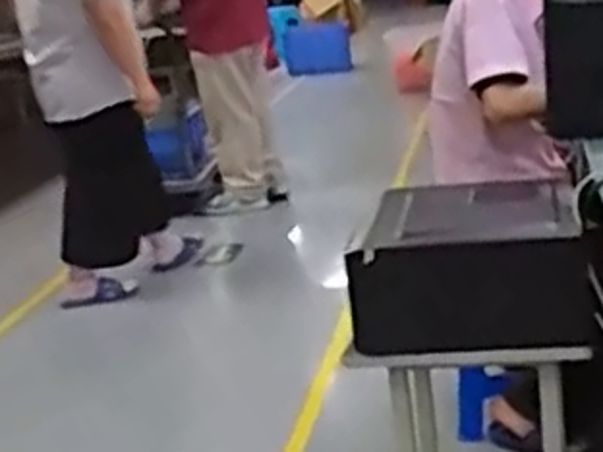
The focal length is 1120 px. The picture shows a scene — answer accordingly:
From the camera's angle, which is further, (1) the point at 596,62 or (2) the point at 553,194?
(2) the point at 553,194

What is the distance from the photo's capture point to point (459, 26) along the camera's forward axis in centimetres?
229.2

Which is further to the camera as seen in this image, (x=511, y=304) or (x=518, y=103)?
(x=518, y=103)

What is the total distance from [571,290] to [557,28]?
47.6cm

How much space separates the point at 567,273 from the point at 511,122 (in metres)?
0.634

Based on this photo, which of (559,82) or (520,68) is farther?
(520,68)

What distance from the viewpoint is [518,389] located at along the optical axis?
2.520 meters

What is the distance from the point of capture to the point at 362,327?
6.245ft

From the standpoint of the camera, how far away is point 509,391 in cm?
252.9

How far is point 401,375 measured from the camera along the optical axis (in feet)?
6.249

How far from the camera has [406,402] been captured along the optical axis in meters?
1.919

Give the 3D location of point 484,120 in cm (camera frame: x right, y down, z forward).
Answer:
(39.5, -22.9, 240.7)

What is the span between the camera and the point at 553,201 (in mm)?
1972

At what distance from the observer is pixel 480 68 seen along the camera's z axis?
7.677 ft

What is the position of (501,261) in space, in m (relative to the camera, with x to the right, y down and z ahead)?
(0.330, 0.059, 1.830)

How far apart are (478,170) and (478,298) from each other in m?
0.753

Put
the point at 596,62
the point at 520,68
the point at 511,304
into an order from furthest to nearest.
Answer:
the point at 520,68 → the point at 511,304 → the point at 596,62

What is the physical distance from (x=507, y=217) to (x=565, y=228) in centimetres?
16.3

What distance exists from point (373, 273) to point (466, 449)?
3.156ft

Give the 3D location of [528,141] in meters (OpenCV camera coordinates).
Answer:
(0.505, -0.189, 2.464)

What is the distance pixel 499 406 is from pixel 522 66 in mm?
793

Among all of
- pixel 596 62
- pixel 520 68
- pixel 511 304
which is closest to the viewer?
pixel 596 62

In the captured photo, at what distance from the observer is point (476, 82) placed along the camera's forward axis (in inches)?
91.94
